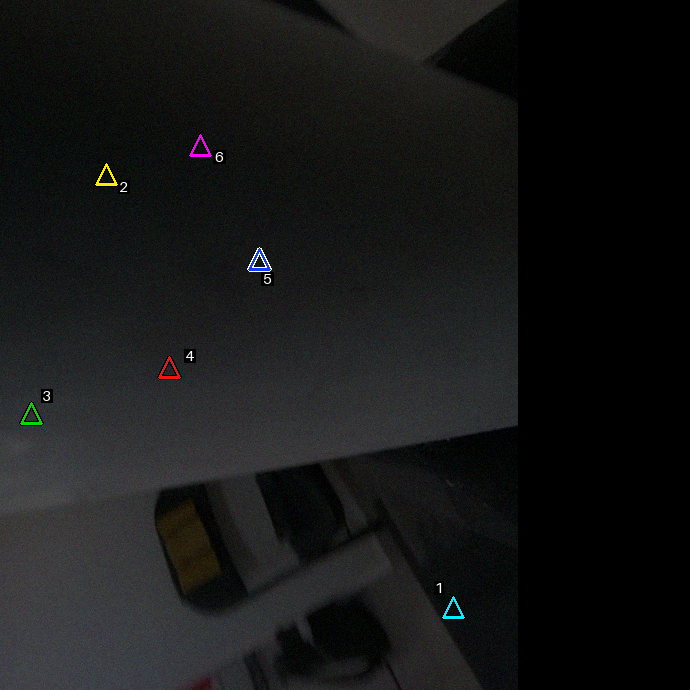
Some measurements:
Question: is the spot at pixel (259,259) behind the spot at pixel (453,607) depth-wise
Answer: no

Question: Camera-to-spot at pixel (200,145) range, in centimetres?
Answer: 4.3 centimetres

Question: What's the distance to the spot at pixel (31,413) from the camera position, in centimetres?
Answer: 4.2 centimetres

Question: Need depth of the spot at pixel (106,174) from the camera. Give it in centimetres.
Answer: 4.0 centimetres

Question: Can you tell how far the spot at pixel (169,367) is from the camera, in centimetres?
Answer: 4.5 centimetres

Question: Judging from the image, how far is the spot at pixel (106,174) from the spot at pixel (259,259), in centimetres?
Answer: 1.7 centimetres

